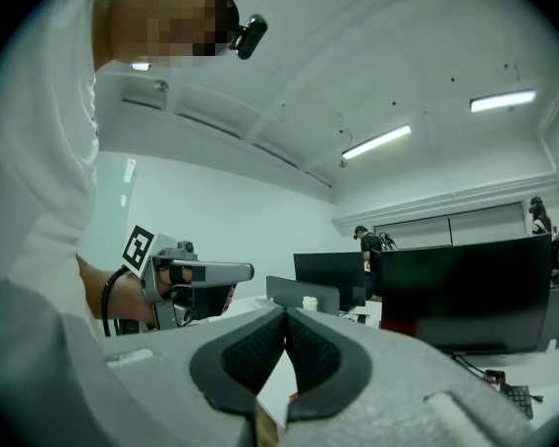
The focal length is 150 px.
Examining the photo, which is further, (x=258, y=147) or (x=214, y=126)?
(x=258, y=147)

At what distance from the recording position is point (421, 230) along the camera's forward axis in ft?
8.735

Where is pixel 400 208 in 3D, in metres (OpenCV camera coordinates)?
(2.591, -0.343, 2.623)

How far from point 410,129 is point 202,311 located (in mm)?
2873

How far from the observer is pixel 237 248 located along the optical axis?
7.173 feet

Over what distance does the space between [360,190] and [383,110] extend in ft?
7.265

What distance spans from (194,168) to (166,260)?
2350mm

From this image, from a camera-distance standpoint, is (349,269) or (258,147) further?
(258,147)

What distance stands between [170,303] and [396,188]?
13.745ft

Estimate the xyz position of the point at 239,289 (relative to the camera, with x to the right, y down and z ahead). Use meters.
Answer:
(-0.608, 0.975, 2.061)

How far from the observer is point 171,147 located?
1.877 m

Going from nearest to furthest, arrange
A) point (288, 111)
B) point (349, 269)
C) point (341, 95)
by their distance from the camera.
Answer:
point (349, 269), point (341, 95), point (288, 111)

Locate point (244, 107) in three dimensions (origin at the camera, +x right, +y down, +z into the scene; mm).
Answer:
(-642, -2039, 2223)

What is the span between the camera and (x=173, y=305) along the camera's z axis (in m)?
0.168

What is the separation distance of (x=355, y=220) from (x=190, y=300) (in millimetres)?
4244

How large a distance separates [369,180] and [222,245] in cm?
387.6

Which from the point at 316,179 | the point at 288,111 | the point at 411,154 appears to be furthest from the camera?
the point at 316,179

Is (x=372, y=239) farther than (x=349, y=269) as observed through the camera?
Yes

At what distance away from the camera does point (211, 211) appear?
2.069 meters

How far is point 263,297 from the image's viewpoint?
151.5cm

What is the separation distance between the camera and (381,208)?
9.517ft

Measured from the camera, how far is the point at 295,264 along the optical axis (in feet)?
4.253

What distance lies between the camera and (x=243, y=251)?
2231 mm
